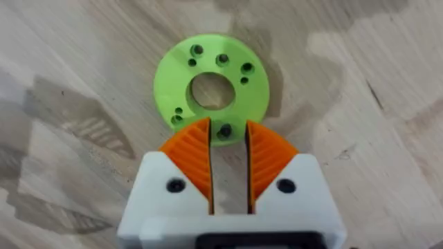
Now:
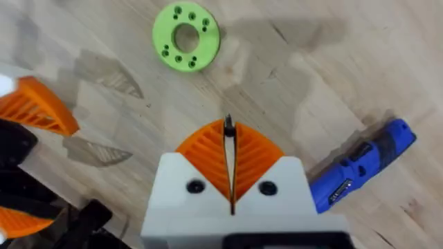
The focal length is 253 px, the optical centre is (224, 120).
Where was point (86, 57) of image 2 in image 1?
[45, 89]
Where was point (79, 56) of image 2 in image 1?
[32, 85]
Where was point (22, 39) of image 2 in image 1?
out of view
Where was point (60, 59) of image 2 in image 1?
[0, 86]
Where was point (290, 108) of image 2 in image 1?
[358, 201]
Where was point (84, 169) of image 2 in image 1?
[41, 233]
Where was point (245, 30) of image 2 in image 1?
[320, 84]
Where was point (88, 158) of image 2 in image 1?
[47, 221]
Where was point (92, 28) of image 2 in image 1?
[55, 43]
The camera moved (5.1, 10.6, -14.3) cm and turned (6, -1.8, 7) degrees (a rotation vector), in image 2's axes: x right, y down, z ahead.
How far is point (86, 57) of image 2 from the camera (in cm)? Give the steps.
Same point in image 1: (45, 89)
Lens distortion: small
Corrected for the turn = (45, 89) rotated by (-6, 1.8, -7) degrees = (56, 137)
Parallax in y = 137 - 57 = 80 px
Pixels from centre = 137 - 120 = 17 px
Depth = (focal length * move down - pixels from centre * move ahead) / parallax = (253 * 10.6 - 17 * (-14.3)) / 80 = (2681.8 - (-243.1)) / 80 = 2924.9 / 80 = 36.6 cm
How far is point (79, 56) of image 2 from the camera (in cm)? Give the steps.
Same point in image 1: (32, 85)
Lens distortion: small
Corrected for the turn = (32, 85) rotated by (-6, 1.8, -7) degrees = (44, 135)
Parallax in y = 135 - 56 = 79 px
Pixels from centre = 135 - 120 = 15 px
Depth = (focal length * move down - pixels from centre * move ahead) / parallax = (253 * 10.6 - 15 * (-14.3)) / 79 = (2681.8 - (-214.5)) / 79 = 2896.3 / 79 = 36.7 cm
